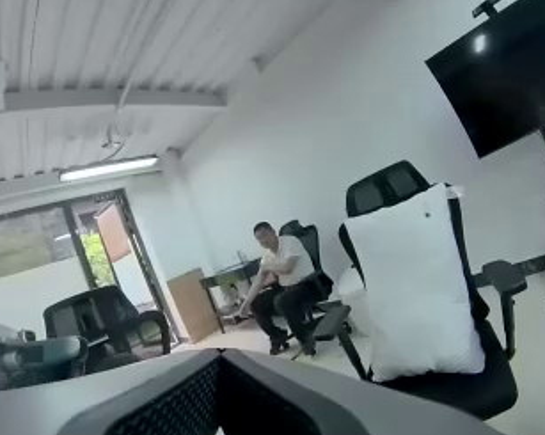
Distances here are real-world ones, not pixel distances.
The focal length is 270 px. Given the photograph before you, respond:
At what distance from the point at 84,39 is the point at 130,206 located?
2.637 metres

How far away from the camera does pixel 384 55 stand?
1.992 m

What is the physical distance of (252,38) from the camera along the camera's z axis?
239.7cm

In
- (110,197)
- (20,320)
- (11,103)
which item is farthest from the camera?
(110,197)

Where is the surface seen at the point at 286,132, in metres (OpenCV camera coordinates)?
(0.159, -0.882, 2.740)

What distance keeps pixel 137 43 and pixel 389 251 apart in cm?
229.7

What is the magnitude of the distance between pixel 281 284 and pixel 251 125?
5.946ft

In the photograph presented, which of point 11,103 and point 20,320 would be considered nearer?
point 11,103

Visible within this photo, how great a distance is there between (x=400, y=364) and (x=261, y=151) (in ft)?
8.444

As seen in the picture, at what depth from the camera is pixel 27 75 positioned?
1.399 m

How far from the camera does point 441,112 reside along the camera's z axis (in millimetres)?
1857

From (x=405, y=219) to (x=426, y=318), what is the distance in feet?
1.112

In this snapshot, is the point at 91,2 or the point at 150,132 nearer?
the point at 91,2

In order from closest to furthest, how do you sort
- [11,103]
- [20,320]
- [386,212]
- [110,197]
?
[386,212], [11,103], [20,320], [110,197]

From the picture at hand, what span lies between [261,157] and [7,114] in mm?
2499

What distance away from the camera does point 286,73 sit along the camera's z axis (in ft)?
8.458

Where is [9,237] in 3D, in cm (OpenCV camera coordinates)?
(-342.4, 23.4, 251.1)

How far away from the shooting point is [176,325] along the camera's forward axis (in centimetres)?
365.7

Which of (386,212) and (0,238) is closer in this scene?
(386,212)

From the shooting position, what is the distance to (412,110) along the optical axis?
198.5 cm

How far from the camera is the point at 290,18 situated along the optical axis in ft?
7.623

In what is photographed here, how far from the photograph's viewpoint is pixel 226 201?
3523 millimetres

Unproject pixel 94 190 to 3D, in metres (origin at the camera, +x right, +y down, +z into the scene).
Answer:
(-2.629, -0.424, 3.449)
